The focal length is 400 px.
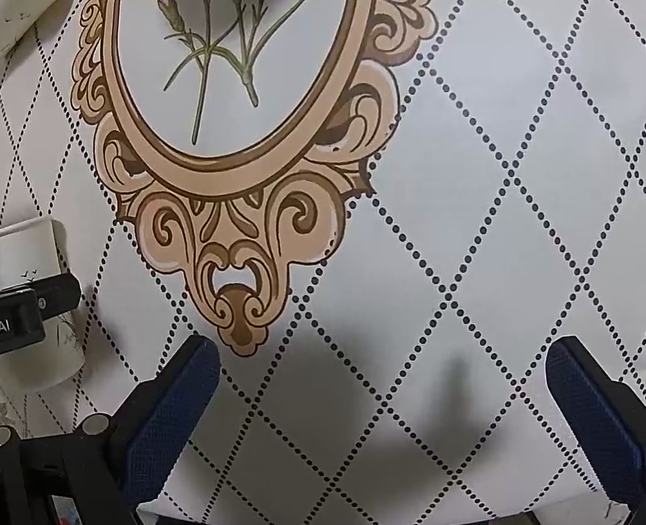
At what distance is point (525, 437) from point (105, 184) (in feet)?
0.871

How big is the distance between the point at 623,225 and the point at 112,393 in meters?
0.305

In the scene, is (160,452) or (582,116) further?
(582,116)

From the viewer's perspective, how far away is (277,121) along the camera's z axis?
17.5 cm

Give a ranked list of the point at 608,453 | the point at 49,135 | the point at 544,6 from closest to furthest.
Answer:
1. the point at 608,453
2. the point at 544,6
3. the point at 49,135

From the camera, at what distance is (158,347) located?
0.673ft

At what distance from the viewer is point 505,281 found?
0.167m

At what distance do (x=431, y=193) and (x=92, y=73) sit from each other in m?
0.206

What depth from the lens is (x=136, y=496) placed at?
68 millimetres

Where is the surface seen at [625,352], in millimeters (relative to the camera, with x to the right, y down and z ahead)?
(156, 53, 161)

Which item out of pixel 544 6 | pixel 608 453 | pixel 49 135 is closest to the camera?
pixel 608 453

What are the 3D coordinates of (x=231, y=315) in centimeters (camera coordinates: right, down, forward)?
(-4.6, 2.6, 19.3)

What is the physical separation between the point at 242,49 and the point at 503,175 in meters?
0.138

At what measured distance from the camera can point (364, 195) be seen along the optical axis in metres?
0.173

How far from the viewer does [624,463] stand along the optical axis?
0.058 m

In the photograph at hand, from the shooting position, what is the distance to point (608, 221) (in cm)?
15.4

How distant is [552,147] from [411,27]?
8.7cm

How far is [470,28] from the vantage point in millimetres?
152

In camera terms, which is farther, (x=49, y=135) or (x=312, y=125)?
(x=49, y=135)

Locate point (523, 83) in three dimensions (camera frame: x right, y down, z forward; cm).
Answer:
(9.0, -8.2, 15.2)

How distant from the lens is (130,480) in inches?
2.60

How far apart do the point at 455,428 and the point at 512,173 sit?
0.129 m

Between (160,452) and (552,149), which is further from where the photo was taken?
(552,149)
